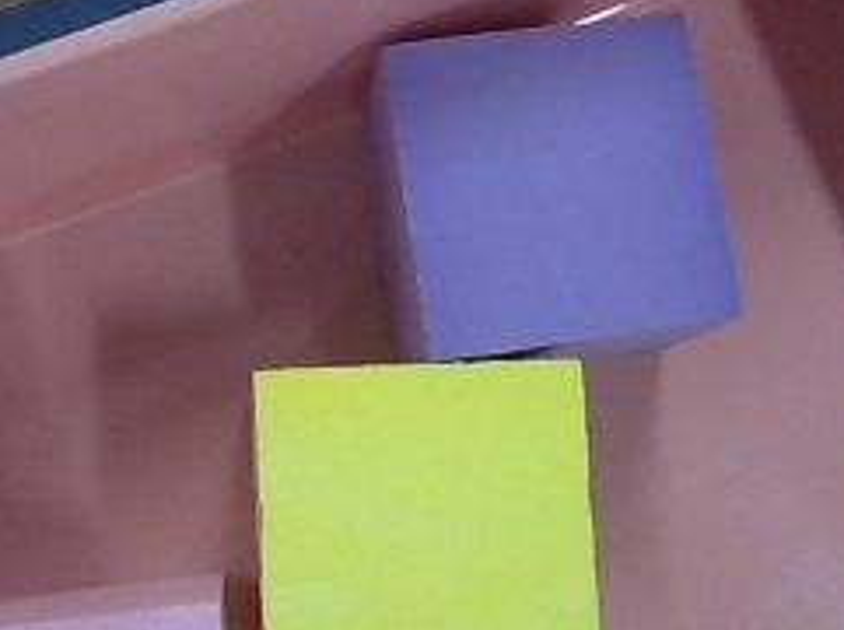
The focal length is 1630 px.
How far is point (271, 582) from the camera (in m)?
0.287
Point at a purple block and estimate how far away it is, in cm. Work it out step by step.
Pixel: (548, 155)
Edge pixels: (386, 211), (714, 173)
Size in pixels = sqrt((714 - 386)^2 + (211 - 173)^2) = 330 px
True size ≈ 6.3 cm
Distance from the camera = focal length * true size / size in pixels = 1630 * 6.3 / 330 = 31.1 cm
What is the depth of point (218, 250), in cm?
36.2
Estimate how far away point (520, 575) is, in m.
0.290
